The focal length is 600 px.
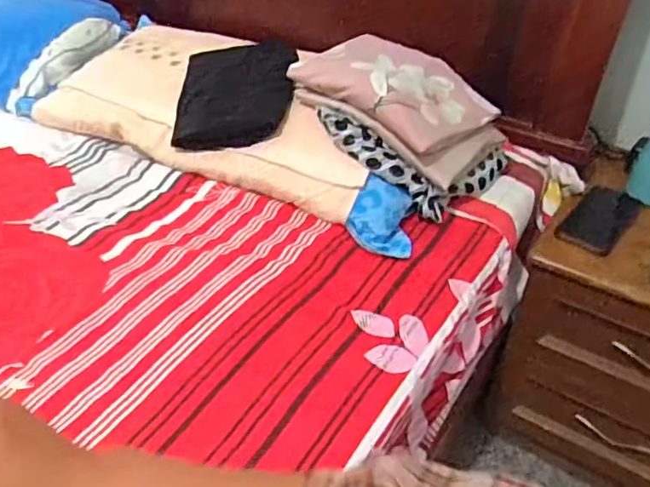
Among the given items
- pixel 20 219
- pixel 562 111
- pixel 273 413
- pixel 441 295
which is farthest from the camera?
pixel 562 111

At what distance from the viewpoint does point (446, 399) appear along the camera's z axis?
77.9cm

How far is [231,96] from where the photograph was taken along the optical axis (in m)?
0.934

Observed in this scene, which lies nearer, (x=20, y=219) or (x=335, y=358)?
(x=335, y=358)

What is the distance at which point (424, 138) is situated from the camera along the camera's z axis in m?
0.803

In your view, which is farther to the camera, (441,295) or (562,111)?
(562,111)

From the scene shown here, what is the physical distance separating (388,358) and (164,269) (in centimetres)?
31.5

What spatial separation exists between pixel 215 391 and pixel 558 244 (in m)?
0.529

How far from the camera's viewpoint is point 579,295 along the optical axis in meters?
0.886

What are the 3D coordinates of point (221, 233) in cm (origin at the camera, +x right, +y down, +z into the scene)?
(-14.5, -1.4, 83.4)

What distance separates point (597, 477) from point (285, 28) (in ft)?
3.438

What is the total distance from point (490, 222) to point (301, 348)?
13.64 inches

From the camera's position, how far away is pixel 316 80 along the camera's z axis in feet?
2.908

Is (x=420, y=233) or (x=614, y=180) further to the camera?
(x=614, y=180)

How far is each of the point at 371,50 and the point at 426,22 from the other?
0.191 meters

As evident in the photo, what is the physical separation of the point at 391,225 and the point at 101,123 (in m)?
0.526

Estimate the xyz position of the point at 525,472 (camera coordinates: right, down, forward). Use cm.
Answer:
(37.3, 42.9, 113.9)

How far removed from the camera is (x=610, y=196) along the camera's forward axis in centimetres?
102.5

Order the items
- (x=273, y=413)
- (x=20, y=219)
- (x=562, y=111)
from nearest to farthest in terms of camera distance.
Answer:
(x=273, y=413) → (x=20, y=219) → (x=562, y=111)

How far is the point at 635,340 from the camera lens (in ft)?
2.859

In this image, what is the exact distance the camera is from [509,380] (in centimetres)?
105.9

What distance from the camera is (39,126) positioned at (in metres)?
1.050

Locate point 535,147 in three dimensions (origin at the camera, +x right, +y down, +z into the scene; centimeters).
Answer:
(34.0, -15.5, 98.6)
